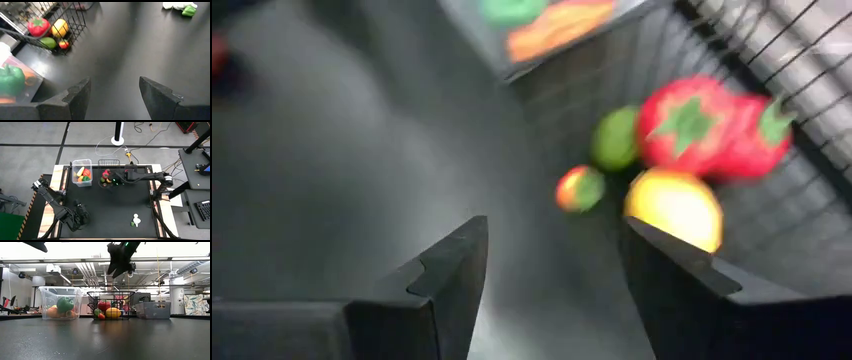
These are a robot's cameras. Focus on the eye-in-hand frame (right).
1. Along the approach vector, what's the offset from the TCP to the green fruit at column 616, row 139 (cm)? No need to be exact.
about 16cm
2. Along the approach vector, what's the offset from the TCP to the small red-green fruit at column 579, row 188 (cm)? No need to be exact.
about 16cm
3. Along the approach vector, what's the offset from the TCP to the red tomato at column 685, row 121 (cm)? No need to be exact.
about 12cm
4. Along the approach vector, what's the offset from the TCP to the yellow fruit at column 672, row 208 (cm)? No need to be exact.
about 12cm
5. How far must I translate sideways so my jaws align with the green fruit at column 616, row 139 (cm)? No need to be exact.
6cm to the right
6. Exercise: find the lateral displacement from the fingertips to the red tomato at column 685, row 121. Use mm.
91mm to the right
